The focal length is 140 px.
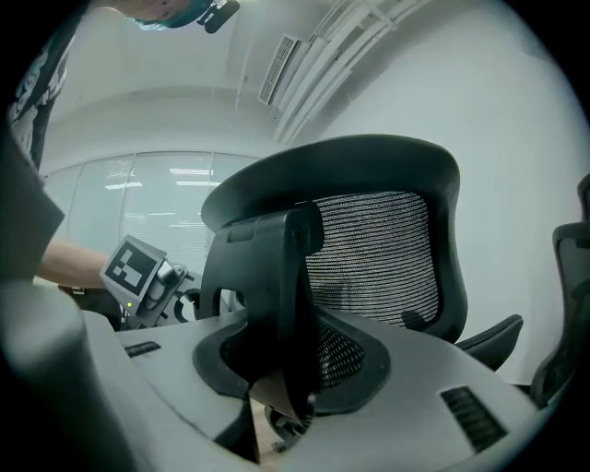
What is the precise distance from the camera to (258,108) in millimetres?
1760

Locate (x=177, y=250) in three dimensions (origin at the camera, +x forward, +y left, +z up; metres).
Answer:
(1.193, 1.228, -0.165)

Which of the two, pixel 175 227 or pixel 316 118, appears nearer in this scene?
pixel 175 227

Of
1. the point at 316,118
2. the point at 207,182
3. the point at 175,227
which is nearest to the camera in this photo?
the point at 175,227

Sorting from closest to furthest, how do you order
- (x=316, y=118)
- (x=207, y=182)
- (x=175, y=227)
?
(x=175, y=227) → (x=207, y=182) → (x=316, y=118)

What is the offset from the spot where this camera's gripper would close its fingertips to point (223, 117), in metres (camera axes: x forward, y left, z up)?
(1.412, 1.026, 1.739)

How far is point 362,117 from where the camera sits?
3.483ft

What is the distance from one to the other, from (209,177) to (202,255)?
0.905 m

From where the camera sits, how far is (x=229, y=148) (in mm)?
1542

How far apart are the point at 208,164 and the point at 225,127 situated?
2.134 ft

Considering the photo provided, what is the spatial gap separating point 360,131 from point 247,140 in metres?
1.451

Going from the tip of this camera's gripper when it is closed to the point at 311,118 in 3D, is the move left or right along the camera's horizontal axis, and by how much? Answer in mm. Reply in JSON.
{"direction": "right", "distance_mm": 212}

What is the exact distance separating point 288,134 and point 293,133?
0.268ft

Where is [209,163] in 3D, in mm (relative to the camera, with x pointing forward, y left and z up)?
(1429, 1040, 863)

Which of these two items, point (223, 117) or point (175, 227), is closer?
point (175, 227)

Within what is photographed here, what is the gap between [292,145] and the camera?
1.974 meters

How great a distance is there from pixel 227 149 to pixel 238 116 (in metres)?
0.662

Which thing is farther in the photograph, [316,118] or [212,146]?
[316,118]

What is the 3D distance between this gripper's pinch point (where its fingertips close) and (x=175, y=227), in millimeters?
1680

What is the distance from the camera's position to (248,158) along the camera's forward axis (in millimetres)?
1652

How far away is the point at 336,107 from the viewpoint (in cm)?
135.0

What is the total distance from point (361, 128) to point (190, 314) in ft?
8.473

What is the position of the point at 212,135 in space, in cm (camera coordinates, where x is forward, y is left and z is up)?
(145.1, 109.7, 132.0)

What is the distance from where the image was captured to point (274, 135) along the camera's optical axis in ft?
5.805

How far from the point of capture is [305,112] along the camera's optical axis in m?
1.374

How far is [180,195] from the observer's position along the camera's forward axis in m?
1.255
